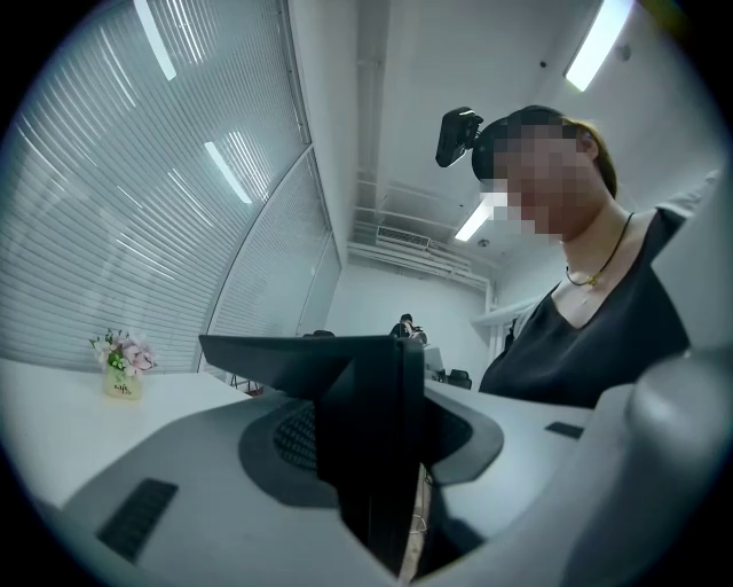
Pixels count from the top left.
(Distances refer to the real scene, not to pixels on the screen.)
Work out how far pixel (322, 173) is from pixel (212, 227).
about 3.6 ft
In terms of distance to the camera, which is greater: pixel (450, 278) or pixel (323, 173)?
pixel (450, 278)
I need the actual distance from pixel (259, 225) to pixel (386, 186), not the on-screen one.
about 6.9 ft
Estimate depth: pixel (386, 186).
about 7.5 ft
